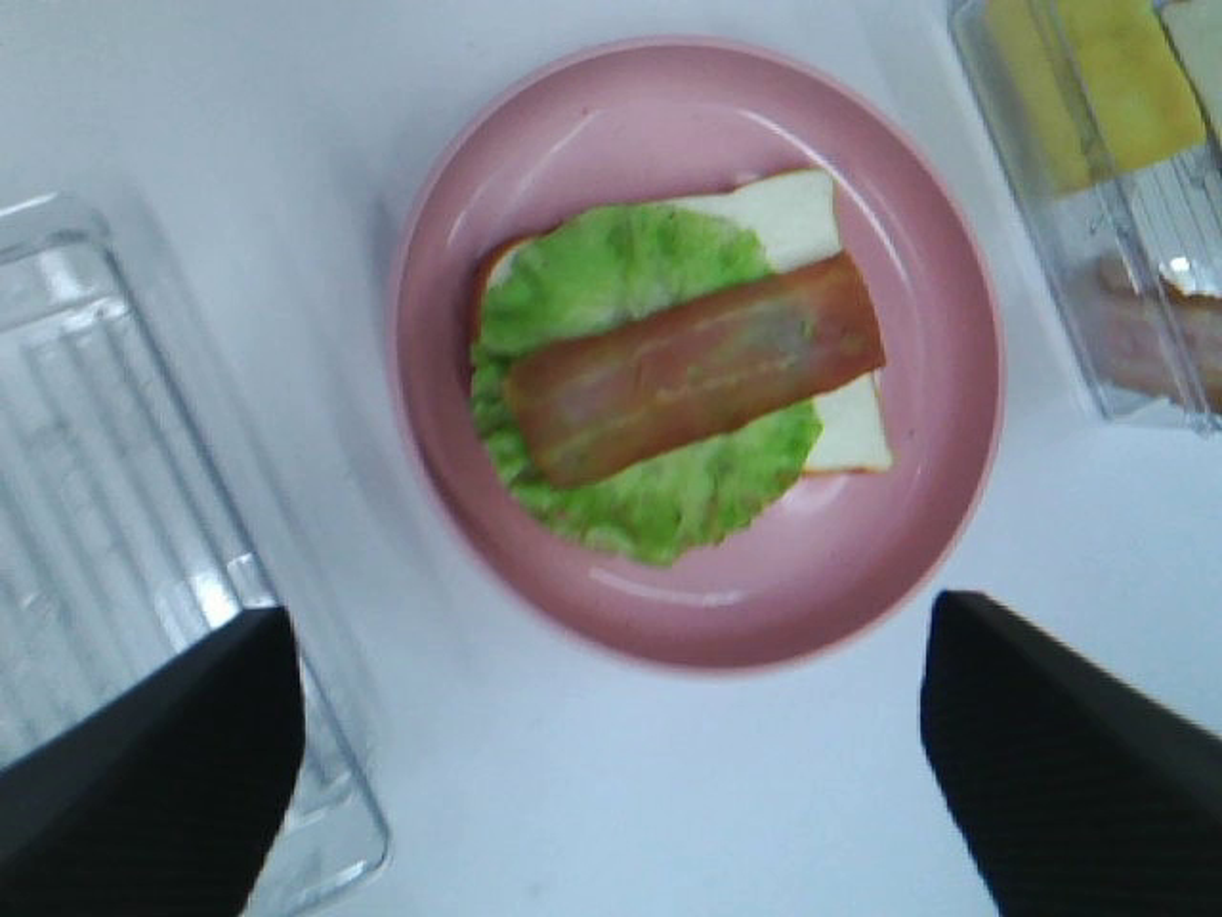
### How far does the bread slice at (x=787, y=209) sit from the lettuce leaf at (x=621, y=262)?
Approx. 6.3 centimetres.

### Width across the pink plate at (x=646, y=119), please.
Approx. 19.7 centimetres.

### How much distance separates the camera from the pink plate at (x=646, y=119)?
Approx. 32.0 centimetres.

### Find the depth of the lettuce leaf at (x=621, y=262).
Approx. 29.7 centimetres.

